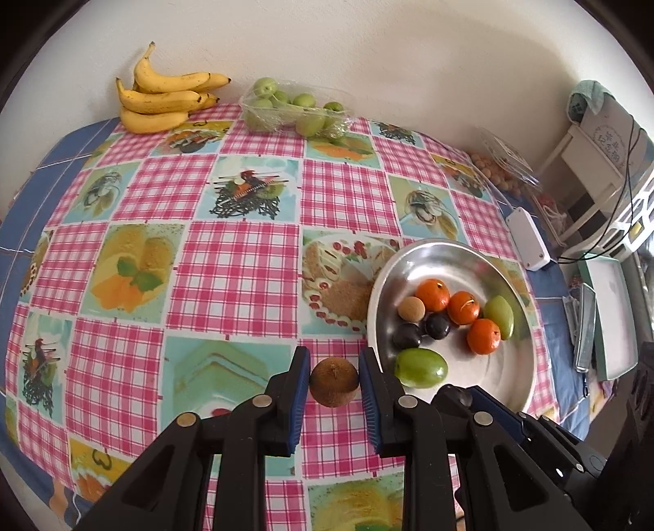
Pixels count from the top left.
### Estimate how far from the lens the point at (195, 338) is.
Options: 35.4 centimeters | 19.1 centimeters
19.1 centimeters

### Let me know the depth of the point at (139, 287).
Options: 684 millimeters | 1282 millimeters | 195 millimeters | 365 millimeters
195 millimeters

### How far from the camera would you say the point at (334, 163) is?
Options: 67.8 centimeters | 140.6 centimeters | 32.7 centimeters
32.7 centimeters

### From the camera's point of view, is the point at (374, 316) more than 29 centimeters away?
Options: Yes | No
No

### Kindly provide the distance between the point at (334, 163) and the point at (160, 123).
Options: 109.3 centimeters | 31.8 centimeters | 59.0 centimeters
31.8 centimeters

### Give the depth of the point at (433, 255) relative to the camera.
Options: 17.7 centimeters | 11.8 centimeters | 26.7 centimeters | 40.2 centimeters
26.7 centimeters

